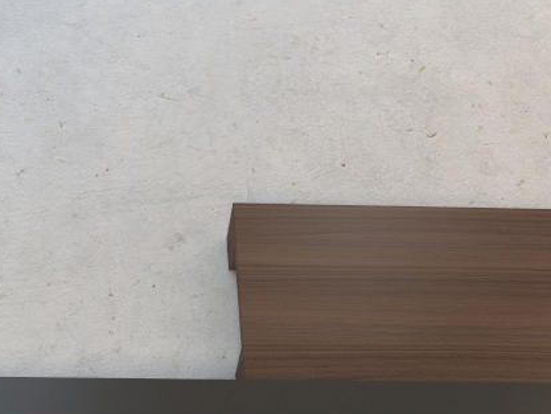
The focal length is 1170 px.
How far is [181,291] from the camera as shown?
1.96 m

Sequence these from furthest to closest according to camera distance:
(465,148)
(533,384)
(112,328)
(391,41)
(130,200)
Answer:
1. (391,41)
2. (465,148)
3. (130,200)
4. (112,328)
5. (533,384)

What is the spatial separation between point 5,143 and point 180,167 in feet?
1.05

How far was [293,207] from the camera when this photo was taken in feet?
6.50

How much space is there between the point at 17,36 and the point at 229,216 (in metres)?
0.58

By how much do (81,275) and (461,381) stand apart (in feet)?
2.13

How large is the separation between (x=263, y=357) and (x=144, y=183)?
467 mm

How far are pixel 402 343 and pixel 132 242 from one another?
1.64 feet

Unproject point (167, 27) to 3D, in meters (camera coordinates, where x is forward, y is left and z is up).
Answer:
(2.35, 0.22, 0.35)

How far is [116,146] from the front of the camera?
2144mm

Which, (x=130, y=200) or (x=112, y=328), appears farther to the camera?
(x=130, y=200)

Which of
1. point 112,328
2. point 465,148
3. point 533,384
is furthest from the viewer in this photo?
point 465,148

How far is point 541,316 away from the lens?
1.91m

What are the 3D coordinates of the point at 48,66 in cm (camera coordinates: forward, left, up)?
(224, 44, 27)

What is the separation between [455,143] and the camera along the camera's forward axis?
7.41 feet

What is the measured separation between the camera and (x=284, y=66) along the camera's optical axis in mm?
2324

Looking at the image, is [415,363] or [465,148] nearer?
[415,363]

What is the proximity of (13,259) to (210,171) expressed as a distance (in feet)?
1.32

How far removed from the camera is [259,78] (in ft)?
7.54

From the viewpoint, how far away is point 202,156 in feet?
7.07

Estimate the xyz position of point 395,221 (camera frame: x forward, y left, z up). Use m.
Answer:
(1.99, -0.20, -0.03)

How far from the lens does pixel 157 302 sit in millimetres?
1944

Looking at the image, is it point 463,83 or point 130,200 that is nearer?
point 130,200
